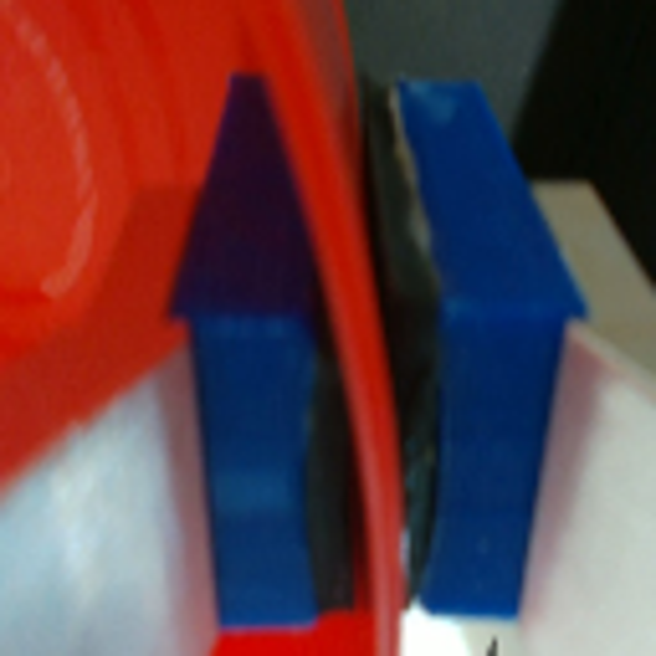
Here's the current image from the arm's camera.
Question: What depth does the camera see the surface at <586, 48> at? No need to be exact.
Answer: 37 cm

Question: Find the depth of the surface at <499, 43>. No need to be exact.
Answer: 38 cm

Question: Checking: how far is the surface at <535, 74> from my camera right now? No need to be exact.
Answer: 38 cm

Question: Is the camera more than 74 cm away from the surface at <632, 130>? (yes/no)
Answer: no

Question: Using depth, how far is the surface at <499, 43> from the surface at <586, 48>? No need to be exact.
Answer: 5 cm

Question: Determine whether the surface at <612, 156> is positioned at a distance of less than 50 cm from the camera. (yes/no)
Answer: yes

